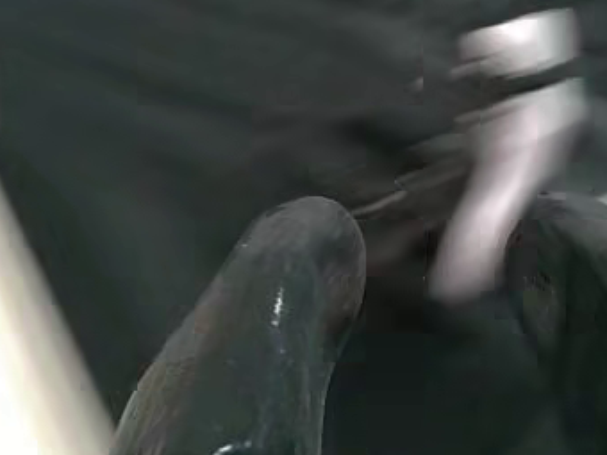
Would you say point x=295, y=407 sits under 15 cm away from the camera? Write 1 for yes and 0 for no.
=> 1
In the actual world, point x=602, y=298 is how far from point x=336, y=281?
=> roughly 3.0 cm
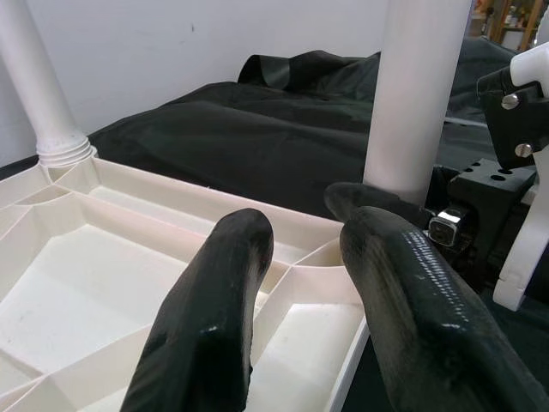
Would you say point x=500, y=116 sits under 8 cm away from the camera? Write 1 for yes and 0 for no.
=> 0
In the actual world, point x=517, y=241 is how far from point x=102, y=287?
=> roughly 23.4 cm
